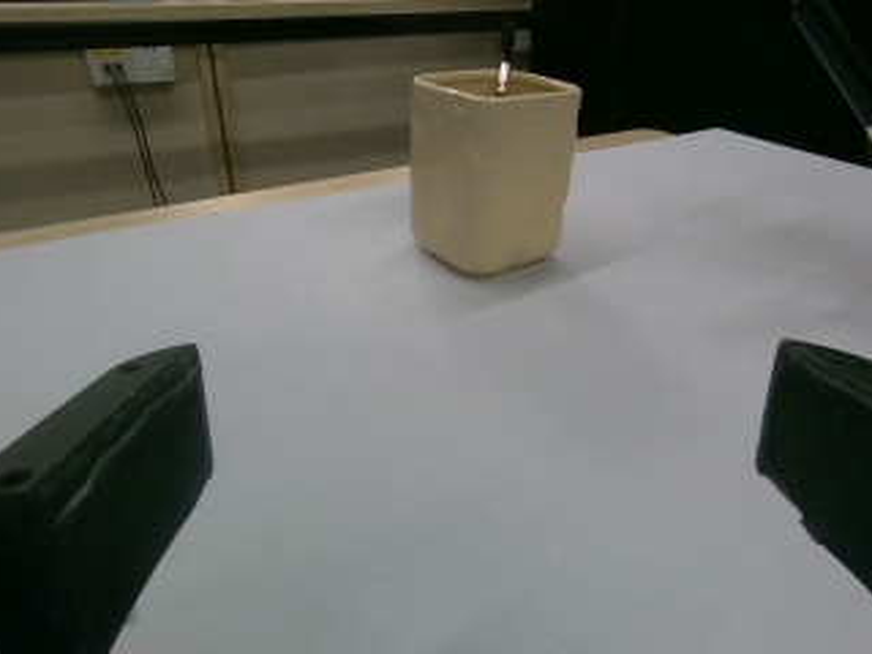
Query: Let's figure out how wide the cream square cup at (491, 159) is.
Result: roughly 3.8 in
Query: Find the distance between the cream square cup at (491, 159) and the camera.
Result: roughly 12.7 in
